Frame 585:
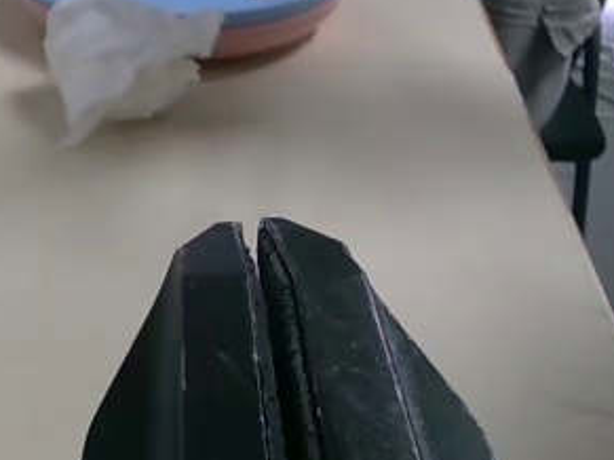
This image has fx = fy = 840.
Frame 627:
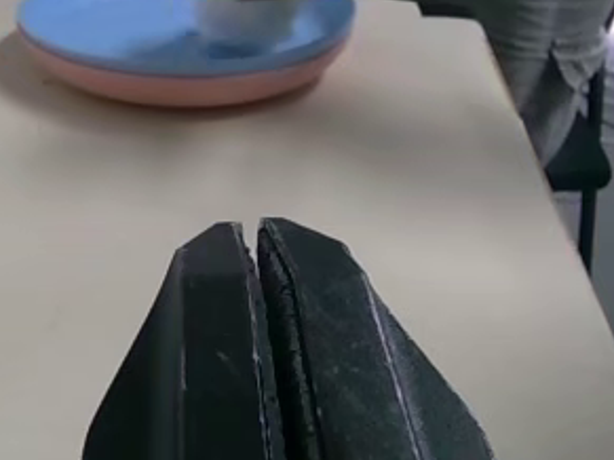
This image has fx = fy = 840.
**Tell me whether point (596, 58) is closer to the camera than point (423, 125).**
No.

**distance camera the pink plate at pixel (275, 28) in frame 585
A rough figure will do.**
About 42 cm.

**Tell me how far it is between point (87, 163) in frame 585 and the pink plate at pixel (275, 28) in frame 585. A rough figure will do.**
Roughly 14 cm in a straight line.

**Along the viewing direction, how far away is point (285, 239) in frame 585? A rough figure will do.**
Depth: 9 cm.

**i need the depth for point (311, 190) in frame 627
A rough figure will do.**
Depth: 36 cm.

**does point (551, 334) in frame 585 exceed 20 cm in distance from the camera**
Yes.

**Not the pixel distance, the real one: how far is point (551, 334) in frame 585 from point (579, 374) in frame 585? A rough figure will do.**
Around 2 cm, point to point.

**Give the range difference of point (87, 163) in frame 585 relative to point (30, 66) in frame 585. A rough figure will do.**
Close to -7 cm.

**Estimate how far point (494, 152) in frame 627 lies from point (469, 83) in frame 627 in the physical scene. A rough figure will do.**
8 cm or so.

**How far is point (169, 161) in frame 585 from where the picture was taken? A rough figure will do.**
Roughly 34 cm.

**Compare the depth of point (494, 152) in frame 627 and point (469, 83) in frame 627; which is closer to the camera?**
Closer: point (494, 152) in frame 627

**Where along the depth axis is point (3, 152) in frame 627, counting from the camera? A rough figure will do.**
Looks like 36 cm.

